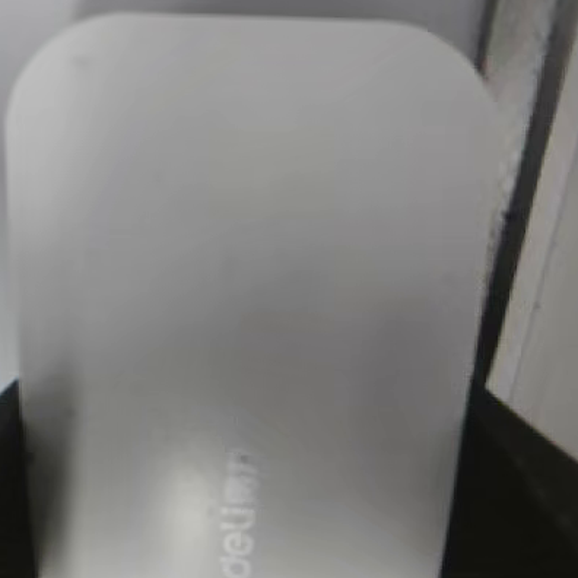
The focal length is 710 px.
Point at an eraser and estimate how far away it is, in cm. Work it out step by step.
Location: (241, 318)
Endpoints: (19, 326), (476, 326)
Span in the image = 476 - 19 = 457 px
Actual span ~ 5.8 cm
Distance = focal length * actual span / span in the image = 710 * 5.8 / 457 = 9.0 cm
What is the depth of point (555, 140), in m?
0.13
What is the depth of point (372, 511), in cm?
9.7
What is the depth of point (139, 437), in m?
0.09
